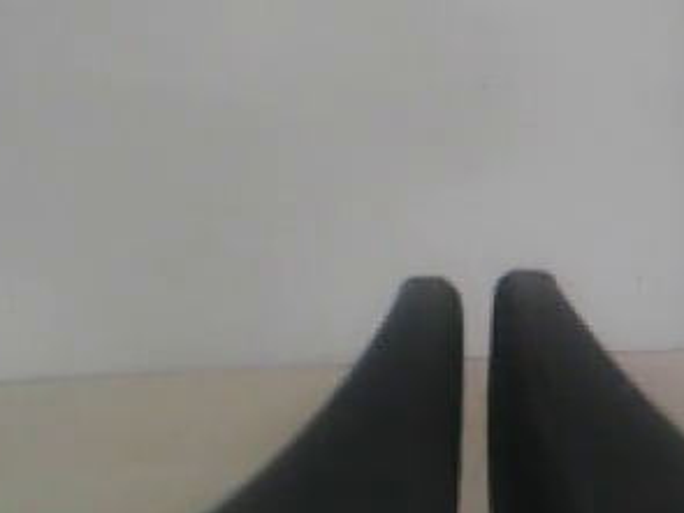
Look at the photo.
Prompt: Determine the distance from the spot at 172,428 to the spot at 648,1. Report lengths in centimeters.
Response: About 38.0 cm.

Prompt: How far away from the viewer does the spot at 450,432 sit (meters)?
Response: 0.085 m or so.

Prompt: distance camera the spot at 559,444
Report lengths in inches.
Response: Close to 3.2 in.

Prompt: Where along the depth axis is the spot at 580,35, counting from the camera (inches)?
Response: About 26.9 in from the camera.

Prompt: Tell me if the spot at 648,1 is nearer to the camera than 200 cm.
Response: yes

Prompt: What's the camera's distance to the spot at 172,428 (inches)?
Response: The depth is 27.5 in.

